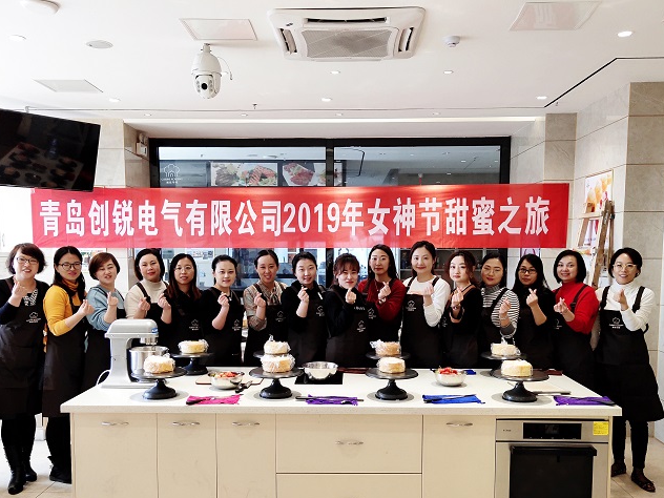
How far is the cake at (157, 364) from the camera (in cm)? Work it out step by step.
Edges: (143, 366), (174, 364)
Real size ≈ 18.1 cm
Size in the image = √((174 − 143)² + (366 − 364)²) = 31 px
Focal length ≈ 700 px
Depth = focal length × real size / size in the image = 700 × 18.1 / 31 = 408.7 cm
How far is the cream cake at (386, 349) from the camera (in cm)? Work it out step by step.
Edges: (373, 348), (400, 346)
Real size ≈ 18.1 cm
Size in the image = √((400 − 373)² + (348 − 346)²) = 27 px
Depth = focal length × real size / size in the image = 700 × 18.1 / 27 = 469.3 cm
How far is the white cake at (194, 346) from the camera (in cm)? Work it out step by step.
Edges: (178, 347), (208, 345)
Real size ≈ 20.2 cm
Size in the image = √((208 − 178)² + (347 − 345)²) = 30 px
Depth = focal length × real size / size in the image = 700 × 20.2 / 30 = 471.3 cm
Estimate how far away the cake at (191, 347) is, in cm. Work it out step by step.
Edges: (178, 348), (208, 346)
Real size ≈ 20.1 cm
Size in the image = √((208 − 178)² + (348 − 346)²) = 30 px
Depth = focal length × real size / size in the image = 700 × 20.1 / 30 = 469.0 cm
